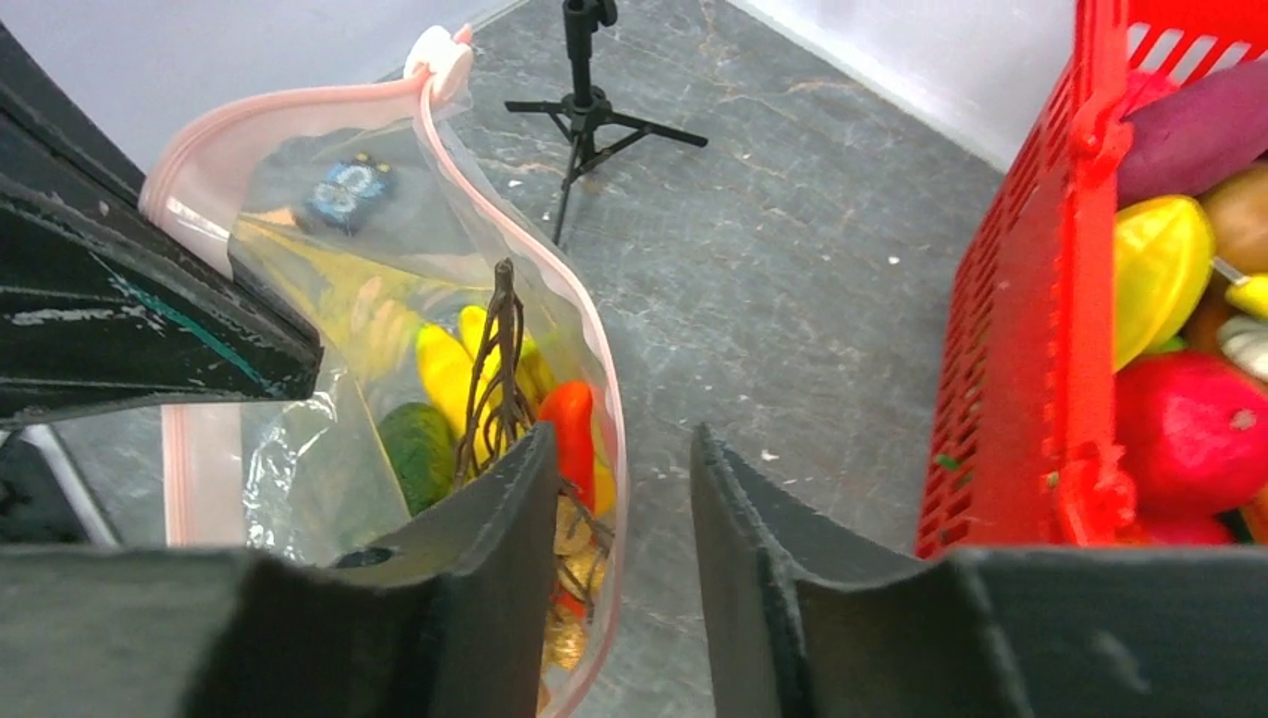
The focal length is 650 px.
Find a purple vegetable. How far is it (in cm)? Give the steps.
Position in the image: (1199, 127)
Edges: (1175, 94), (1217, 183)
Size in the image = √((1217 − 1175)² + (183 − 94)²) = 98 px
True size ≈ 4.4 cm
Depth = focal length × true size ÷ size in the image = 650 × 4.4 ÷ 98 = 29.2 cm
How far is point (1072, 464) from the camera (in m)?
0.198
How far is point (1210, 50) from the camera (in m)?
0.335
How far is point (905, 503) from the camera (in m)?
0.434
